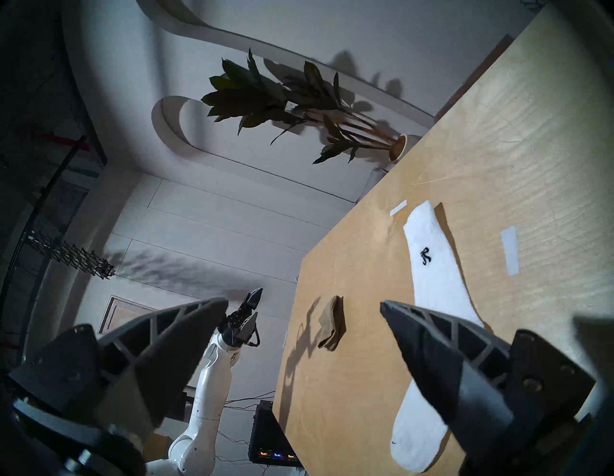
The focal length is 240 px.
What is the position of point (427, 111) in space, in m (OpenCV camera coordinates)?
(0.928, -0.945, 1.619)

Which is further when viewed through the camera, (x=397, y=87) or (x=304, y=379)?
(x=397, y=87)

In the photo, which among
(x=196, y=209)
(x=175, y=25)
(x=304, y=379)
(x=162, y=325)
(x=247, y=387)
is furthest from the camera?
(x=196, y=209)

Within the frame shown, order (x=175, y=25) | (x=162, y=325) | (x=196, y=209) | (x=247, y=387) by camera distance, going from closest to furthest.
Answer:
(x=162, y=325), (x=175, y=25), (x=247, y=387), (x=196, y=209)

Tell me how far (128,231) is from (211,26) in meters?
2.080

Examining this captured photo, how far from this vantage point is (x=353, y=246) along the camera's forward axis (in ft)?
1.739

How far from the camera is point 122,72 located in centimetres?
146.4

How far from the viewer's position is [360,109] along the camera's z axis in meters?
1.540

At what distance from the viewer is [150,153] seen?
90.85 inches

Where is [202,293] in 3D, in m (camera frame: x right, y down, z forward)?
(-1.028, 0.568, 2.303)

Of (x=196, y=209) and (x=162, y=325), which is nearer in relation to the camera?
(x=162, y=325)

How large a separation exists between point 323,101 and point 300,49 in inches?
16.45

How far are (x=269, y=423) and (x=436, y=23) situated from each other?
117.23 inches

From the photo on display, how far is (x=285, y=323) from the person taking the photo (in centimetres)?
242.8

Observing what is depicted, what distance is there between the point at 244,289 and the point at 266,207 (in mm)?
1029

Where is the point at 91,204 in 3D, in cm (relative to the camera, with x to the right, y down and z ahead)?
(-234.3, -37.0, 224.0)

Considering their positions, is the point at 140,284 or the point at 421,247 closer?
the point at 421,247

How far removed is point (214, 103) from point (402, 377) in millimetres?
1557

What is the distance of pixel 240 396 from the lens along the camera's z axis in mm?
2045

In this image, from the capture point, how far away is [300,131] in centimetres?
179.4

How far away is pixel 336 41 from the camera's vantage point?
1326 mm

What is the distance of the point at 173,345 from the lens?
0.070m

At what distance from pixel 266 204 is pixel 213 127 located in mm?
1016
